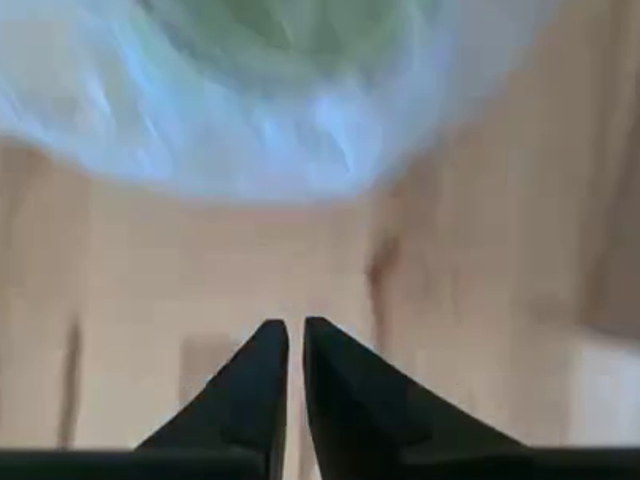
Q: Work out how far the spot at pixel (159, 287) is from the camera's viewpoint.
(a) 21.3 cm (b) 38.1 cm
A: a
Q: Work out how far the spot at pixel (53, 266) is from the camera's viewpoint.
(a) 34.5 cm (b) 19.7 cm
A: b
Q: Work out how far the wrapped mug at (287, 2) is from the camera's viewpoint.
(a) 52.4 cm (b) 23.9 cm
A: b
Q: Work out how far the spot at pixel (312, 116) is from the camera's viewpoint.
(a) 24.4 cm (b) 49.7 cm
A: a
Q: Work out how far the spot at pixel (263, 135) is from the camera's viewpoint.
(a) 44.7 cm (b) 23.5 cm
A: b
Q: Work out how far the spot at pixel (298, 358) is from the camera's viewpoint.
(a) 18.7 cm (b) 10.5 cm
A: b
